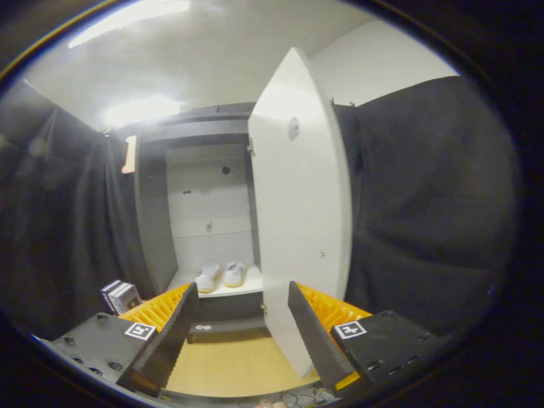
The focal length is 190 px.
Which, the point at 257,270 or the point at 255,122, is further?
the point at 257,270

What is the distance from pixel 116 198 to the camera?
2.777 feet

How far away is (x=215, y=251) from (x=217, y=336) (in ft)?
1.50

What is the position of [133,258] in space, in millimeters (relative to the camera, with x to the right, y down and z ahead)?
(-833, 376, 854)

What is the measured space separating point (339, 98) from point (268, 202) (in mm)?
1335

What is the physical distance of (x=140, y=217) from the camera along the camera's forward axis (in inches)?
16.66

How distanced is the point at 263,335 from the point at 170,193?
0.83 m

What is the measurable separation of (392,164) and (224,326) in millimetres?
1260

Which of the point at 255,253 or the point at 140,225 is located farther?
the point at 255,253

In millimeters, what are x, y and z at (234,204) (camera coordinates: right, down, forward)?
(-164, 4, 815)

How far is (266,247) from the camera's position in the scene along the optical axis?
1.641 feet

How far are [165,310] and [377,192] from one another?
123.2 centimetres

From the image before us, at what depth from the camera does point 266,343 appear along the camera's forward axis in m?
0.55

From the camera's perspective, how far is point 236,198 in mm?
818

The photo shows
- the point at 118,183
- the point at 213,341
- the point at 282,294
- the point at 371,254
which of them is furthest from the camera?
the point at 371,254

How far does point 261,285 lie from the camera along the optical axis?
1.827 ft

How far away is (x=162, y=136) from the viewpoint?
409 mm

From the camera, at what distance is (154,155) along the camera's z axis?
0.56 metres

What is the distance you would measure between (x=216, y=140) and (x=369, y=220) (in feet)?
3.47

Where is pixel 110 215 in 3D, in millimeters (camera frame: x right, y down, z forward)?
(-985, 71, 826)

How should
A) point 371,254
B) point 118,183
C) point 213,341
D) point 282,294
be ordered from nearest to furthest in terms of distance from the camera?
point 282,294, point 213,341, point 118,183, point 371,254

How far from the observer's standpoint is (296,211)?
331 mm
